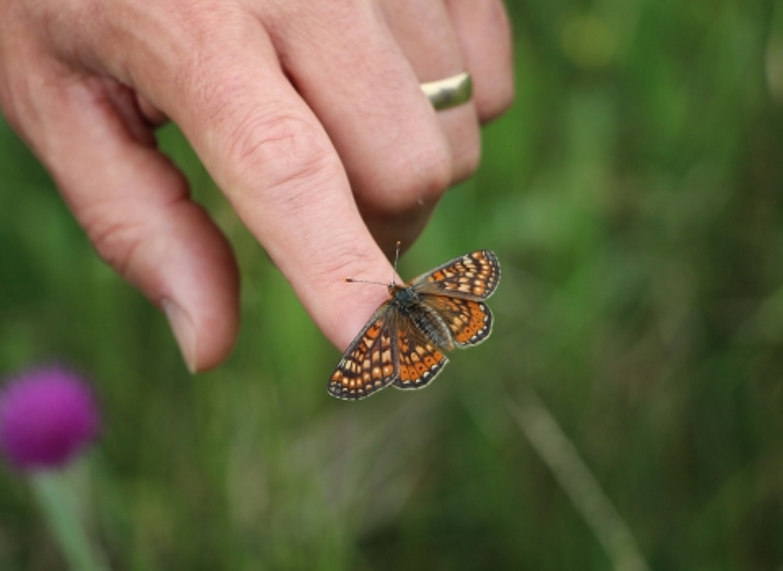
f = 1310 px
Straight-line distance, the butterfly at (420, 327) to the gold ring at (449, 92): 5.5 cm.
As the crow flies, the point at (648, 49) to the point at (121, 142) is 17.3 cm.
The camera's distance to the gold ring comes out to 28.8 cm.
